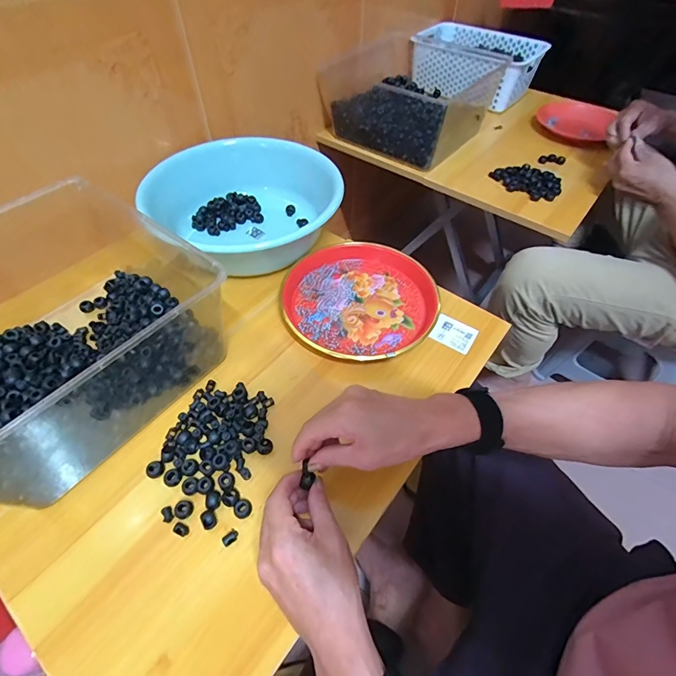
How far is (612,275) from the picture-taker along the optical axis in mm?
664

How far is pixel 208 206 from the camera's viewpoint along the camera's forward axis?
2.186ft

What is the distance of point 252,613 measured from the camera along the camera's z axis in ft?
1.130

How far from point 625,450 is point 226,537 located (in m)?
0.383

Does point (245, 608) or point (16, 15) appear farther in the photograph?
point (16, 15)

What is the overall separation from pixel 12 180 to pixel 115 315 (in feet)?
0.674

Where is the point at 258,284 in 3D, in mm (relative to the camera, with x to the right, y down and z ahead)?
(-121, -82, 585)

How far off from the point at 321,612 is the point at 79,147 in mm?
627

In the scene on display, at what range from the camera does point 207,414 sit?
1.455 feet

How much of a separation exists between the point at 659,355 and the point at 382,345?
66.5 cm

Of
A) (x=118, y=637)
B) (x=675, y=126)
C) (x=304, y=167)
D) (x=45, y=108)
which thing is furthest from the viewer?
(x=675, y=126)

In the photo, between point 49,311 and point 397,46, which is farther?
point 397,46

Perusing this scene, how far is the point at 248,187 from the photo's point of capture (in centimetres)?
68.4

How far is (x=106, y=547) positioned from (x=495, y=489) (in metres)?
0.472

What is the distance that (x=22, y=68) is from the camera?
44.7cm

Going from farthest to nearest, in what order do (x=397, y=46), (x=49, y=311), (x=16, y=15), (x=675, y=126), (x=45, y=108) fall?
(x=397, y=46)
(x=675, y=126)
(x=49, y=311)
(x=45, y=108)
(x=16, y=15)

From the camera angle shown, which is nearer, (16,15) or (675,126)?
(16,15)

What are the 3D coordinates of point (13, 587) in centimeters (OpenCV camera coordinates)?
(-29.2, 22.5, 34.3)

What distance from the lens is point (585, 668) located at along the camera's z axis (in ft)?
1.072

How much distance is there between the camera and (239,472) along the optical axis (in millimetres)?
407

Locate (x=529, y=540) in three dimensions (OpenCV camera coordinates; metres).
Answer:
(0.249, 0.263, 0.496)

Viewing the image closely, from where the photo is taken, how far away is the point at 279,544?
0.304 meters

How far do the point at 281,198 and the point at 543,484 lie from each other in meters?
0.611
